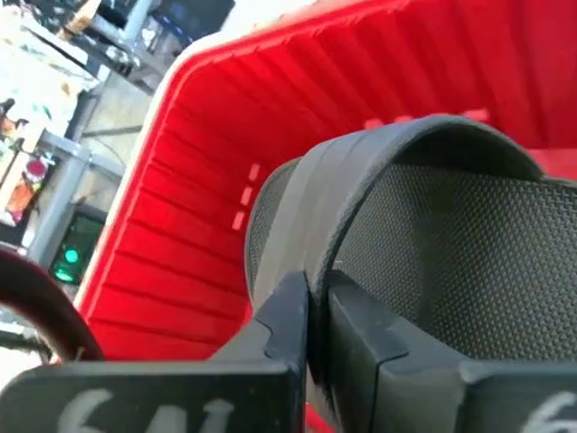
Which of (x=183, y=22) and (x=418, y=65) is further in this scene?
(x=183, y=22)

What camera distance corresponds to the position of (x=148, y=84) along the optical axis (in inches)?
140.76

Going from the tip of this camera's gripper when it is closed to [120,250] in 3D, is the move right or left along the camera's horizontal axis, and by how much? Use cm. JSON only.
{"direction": "left", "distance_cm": 16.2}

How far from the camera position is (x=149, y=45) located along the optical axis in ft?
10.823

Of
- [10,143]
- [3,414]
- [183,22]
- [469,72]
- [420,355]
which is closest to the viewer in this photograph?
[3,414]

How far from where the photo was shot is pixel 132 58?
135.08 inches

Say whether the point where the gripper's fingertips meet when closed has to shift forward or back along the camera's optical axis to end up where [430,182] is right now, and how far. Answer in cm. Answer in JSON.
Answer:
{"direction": "forward", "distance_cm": 3.3}

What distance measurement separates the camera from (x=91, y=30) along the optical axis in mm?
3038

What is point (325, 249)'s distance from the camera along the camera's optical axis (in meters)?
0.094

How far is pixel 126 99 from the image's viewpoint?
13.359ft

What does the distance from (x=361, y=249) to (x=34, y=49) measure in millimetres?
5287

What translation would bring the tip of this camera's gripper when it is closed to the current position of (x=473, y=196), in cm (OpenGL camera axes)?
(5.5, 2.7, -2.5)

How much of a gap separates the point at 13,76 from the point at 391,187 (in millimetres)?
5251

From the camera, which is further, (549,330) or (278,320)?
(549,330)

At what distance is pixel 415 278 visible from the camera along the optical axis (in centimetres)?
13.9

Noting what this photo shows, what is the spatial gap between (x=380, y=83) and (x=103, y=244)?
0.909 ft

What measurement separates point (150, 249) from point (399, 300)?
294 mm

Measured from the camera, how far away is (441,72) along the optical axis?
0.948ft

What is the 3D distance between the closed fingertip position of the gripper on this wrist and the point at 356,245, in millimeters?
49

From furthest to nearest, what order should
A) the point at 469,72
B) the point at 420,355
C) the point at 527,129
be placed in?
the point at 527,129 → the point at 469,72 → the point at 420,355

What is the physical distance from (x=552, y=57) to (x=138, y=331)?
1.297 feet

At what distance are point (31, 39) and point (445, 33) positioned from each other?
17.104 ft

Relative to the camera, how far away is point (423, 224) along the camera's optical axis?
14.1 cm

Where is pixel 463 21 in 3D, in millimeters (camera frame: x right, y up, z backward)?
(108, 120, -241)

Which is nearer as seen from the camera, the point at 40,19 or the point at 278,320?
the point at 278,320

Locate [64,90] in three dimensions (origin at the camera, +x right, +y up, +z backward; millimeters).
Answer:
(-2612, 1461, -4462)

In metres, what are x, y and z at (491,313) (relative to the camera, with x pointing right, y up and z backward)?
(0.065, -0.031, -0.124)
